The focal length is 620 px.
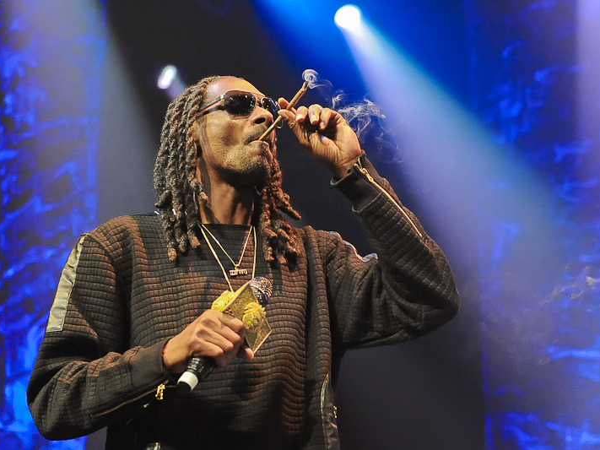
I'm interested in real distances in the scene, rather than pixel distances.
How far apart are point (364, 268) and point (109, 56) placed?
1956 millimetres

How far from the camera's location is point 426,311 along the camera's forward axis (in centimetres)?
192

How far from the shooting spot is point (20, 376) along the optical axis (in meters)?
2.82

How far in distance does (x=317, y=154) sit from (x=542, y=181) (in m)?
1.96

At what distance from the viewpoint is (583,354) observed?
128 inches

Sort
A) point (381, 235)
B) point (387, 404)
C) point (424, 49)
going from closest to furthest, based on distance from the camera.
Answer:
point (381, 235) < point (387, 404) < point (424, 49)

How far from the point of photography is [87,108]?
10.4ft

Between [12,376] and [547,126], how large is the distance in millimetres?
3048

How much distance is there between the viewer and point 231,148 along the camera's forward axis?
2.15 metres

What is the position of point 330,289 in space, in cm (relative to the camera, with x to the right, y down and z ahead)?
(10, 22, 213)

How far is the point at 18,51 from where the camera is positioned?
3.14 m

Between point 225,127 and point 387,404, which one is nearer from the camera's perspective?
point 225,127

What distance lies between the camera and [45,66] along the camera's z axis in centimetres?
315

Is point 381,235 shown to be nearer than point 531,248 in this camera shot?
Yes

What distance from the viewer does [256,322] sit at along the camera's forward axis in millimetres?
1634

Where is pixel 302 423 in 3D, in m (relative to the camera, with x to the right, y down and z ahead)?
(0.01, 0.60, 1.88)

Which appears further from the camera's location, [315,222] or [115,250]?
[315,222]

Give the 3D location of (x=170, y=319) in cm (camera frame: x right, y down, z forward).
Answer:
(-38, 28, 183)

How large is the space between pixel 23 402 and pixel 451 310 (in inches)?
79.2

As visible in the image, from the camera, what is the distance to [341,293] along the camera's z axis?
2.10 metres

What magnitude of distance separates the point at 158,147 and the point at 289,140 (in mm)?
679

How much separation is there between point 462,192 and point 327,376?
1.92 m

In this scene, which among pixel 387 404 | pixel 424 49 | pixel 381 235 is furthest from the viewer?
pixel 424 49
